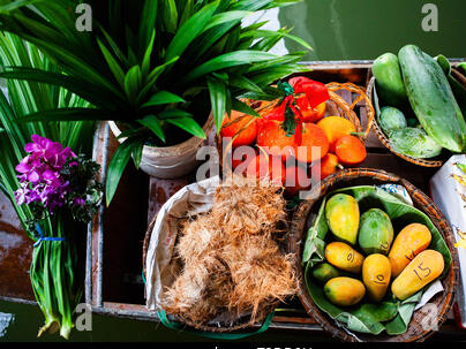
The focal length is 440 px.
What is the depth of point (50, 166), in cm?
104.0
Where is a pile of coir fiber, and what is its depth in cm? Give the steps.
Position in the image: (233, 256)
Edge pixels: (196, 323), (271, 184)
Apparent size = √((271 - 196)² + (323 - 184)²) = 158 px
Actual size ≈ 36.0 cm
Depth = focal length × actual size / apparent size = 440 × 36.0 / 158 = 100.3 cm
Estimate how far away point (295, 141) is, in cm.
110.1
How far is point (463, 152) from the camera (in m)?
1.145
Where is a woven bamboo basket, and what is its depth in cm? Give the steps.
Position in the image: (418, 203)
Edge pixels: (321, 184), (431, 332)
Apparent size = √((431 - 321)² + (332 - 184)²) = 184 px
Actual size ≈ 46.4 cm
Depth = focal length × actual size / apparent size = 440 × 46.4 / 184 = 111.0 cm
